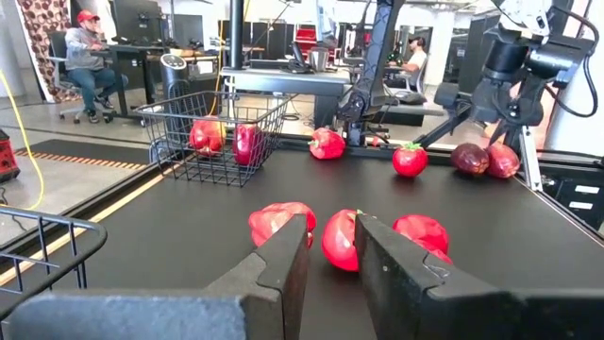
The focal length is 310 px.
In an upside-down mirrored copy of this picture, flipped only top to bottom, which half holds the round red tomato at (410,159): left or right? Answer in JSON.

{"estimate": "right"}

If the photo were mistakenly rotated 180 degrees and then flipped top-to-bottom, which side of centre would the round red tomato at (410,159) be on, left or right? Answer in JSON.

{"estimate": "left"}

